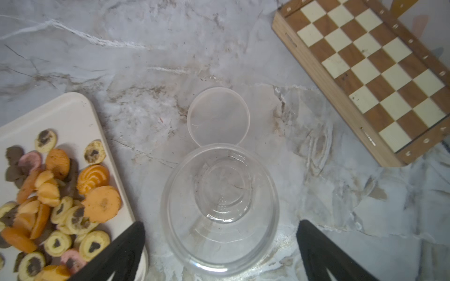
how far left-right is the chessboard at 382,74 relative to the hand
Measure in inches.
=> Just about 8 inches to the right.
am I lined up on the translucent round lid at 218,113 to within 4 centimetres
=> yes
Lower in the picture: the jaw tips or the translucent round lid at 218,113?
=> In the picture, the jaw tips appear lower than the translucent round lid at 218,113.
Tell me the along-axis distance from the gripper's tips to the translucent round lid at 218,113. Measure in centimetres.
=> It's 15 centimetres.
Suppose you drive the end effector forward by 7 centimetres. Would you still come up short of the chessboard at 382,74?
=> yes
